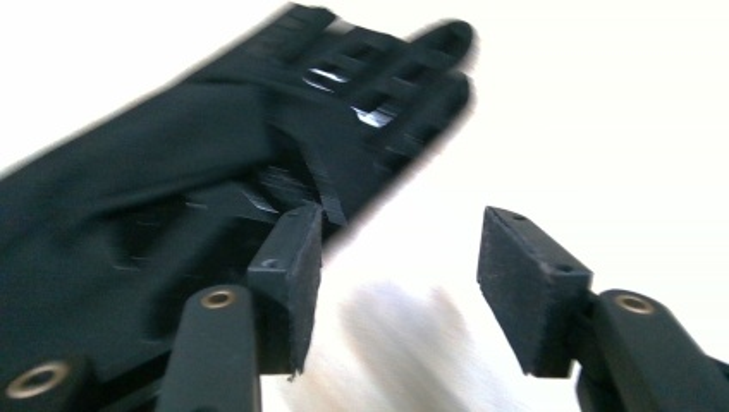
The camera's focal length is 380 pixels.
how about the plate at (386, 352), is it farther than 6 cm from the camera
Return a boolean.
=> not found
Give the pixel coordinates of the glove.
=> (171, 187)
